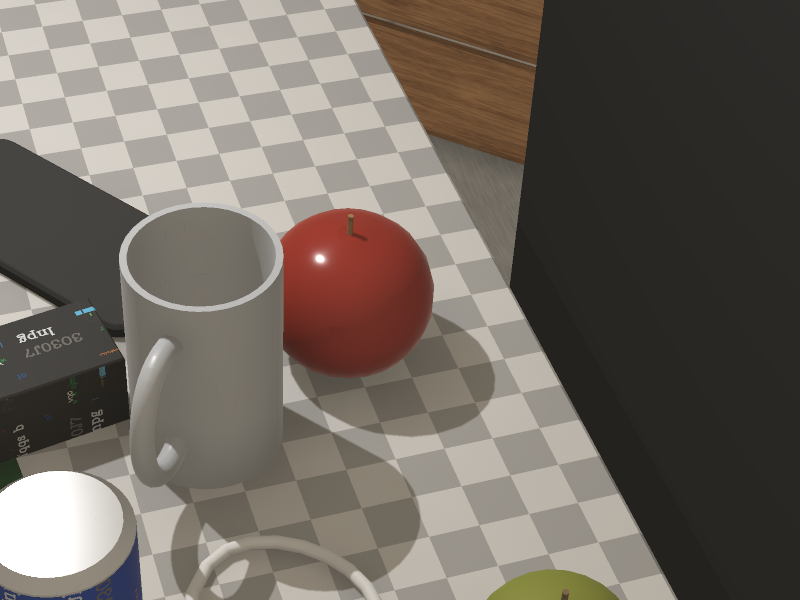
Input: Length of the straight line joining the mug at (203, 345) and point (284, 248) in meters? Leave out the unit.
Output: 0.096
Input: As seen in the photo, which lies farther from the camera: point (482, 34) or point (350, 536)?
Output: point (482, 34)
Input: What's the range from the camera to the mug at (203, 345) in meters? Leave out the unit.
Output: 0.719
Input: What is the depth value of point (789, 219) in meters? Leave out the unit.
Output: 0.975
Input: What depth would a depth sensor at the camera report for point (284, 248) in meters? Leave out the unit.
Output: 0.802
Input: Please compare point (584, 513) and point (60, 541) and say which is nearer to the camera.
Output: point (60, 541)
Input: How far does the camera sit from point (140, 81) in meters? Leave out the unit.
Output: 0.988
